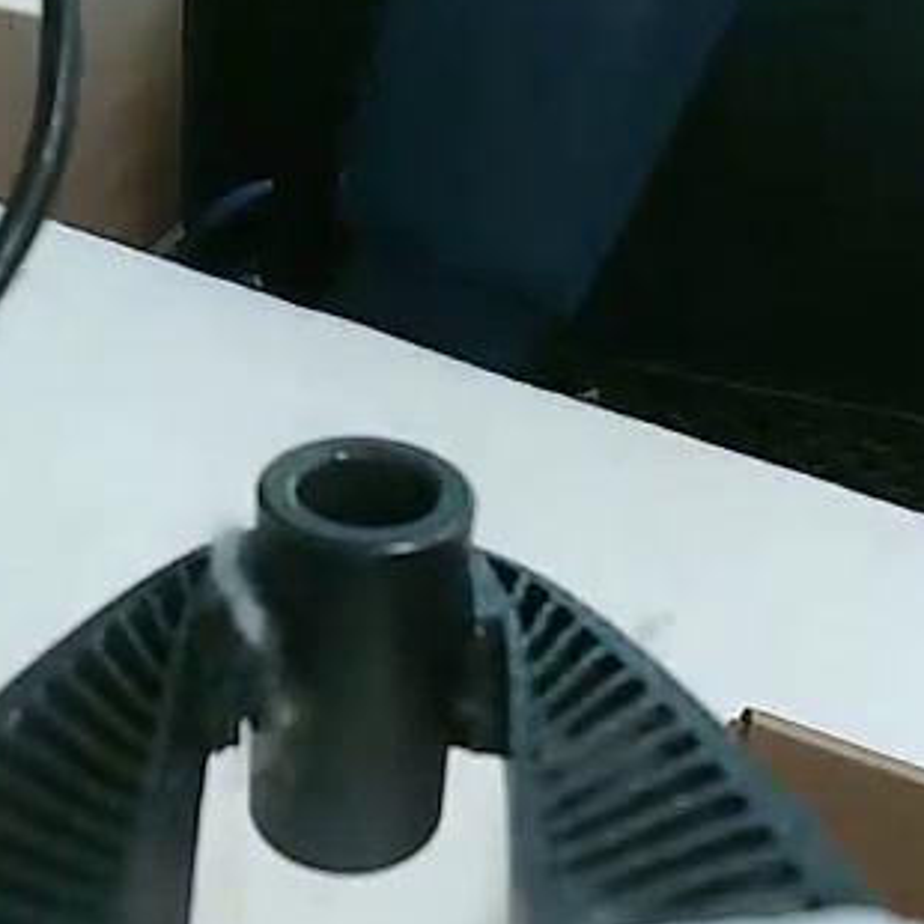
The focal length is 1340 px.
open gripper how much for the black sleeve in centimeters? Around 2.1 cm.
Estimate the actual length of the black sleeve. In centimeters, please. Around 4.1 cm.
